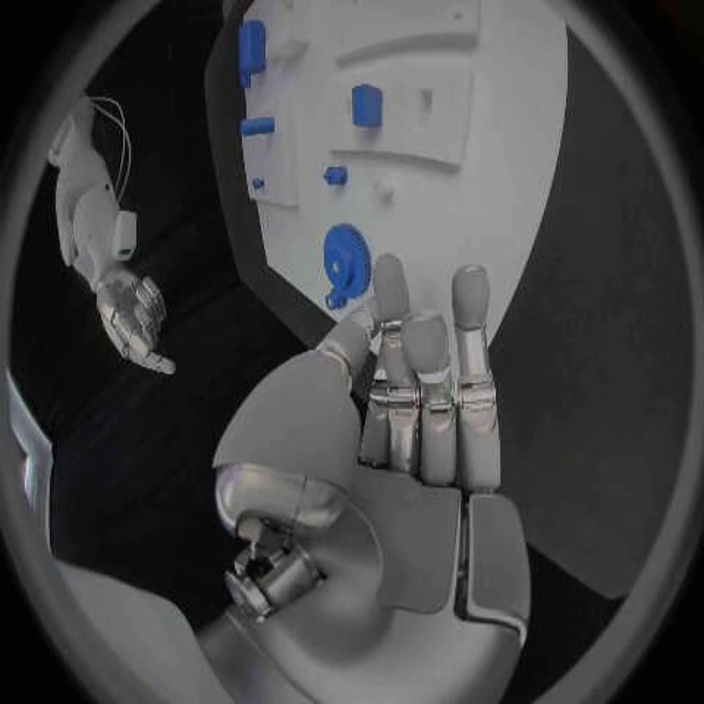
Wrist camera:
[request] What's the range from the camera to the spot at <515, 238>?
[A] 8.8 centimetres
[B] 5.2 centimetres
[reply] A
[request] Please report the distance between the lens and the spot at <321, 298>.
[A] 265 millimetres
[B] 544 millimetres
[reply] A
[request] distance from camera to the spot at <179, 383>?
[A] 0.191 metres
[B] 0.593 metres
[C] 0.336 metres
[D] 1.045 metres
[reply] B
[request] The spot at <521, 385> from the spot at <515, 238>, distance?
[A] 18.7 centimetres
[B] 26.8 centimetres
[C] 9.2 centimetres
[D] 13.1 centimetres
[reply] C
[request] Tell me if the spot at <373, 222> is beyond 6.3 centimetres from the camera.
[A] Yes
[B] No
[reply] A
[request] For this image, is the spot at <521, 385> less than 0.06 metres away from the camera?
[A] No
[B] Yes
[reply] A
